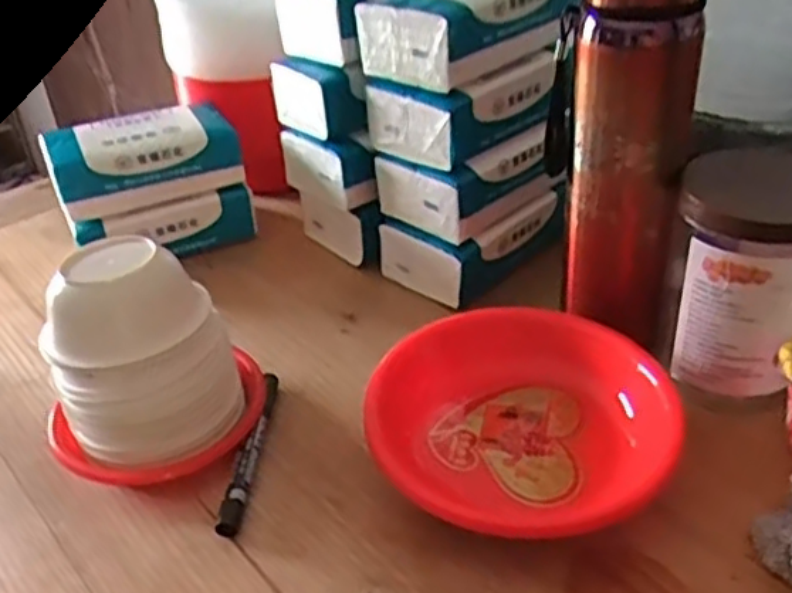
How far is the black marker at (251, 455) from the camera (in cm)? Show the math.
Edge pixels: (273, 373), (224, 537)
Physical span parallel to the image plane ≈ 11.3 cm
Span in pixels = √((273 − 224)² + (537 − 373)²) = 171 px
Focal length ≈ 850 px
Depth = focal length × physical span / span in pixels = 850 × 11.3 / 171 = 56.2 cm
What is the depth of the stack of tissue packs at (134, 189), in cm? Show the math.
Edge pixels: (58, 204), (244, 167)
Physical span parallel to the image plane ≈ 16.9 cm
Span in pixels = √((244 − 58)² + (204 − 167)²) = 190 px
Depth = focal length × physical span / span in pixels = 850 × 16.9 / 190 = 75.6 cm
